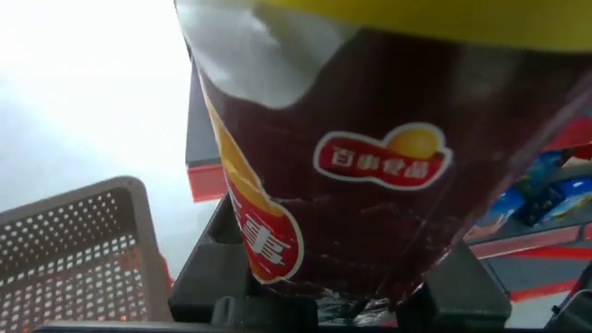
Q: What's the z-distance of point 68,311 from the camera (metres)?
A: 0.356 m
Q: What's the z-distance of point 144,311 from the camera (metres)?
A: 0.359 m
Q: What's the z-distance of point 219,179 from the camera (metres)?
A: 0.341 m
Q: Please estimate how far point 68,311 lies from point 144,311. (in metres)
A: 0.091 m
